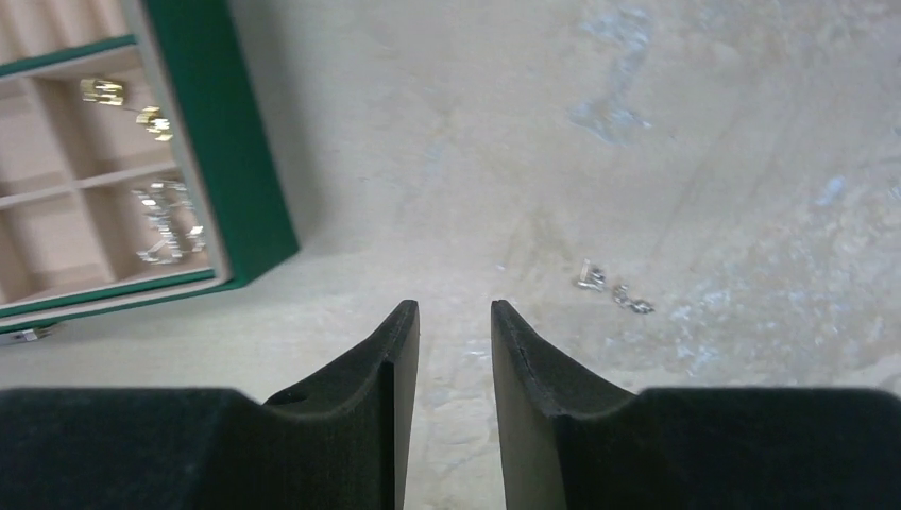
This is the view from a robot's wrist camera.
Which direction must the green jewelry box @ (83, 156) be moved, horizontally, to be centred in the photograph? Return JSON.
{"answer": "right"}
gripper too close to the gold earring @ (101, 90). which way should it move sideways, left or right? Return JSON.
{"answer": "right"}
